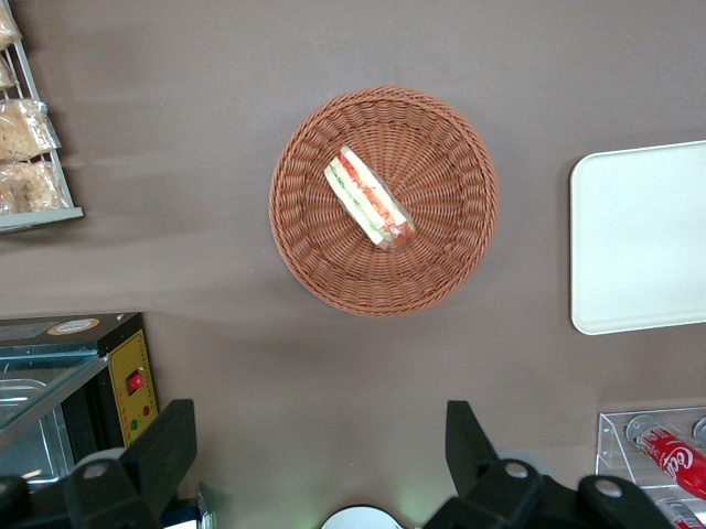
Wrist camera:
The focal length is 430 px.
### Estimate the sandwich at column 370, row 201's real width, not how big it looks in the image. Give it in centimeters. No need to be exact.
I'd estimate 5 cm.

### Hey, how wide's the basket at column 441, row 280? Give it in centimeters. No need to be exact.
Just about 29 cm.

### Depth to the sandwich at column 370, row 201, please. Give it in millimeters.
I'd estimate 500 mm.

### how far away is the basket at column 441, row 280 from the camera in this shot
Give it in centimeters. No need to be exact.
Looks like 58 cm.

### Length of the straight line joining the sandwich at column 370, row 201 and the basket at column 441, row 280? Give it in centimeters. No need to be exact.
16 cm

